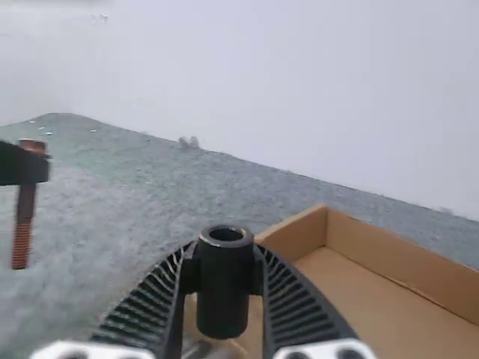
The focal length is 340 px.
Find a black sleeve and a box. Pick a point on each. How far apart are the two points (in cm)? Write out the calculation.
Black sleeve: pixel (223, 284), depth ≈ 11.5 cm
Box: pixel (419, 262), depth ≈ 25.1 cm
Offset in the image plane ≈ 13.9 cm
Depth offset = 25.1 − 11.5 = 13.6 cm
Total distance = √(offset in the image plane² + depth offset²) = √(13.9² + 13.6²) = 19.4 cm
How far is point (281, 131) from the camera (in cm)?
45.9
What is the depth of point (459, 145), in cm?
36.2
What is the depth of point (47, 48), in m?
0.649
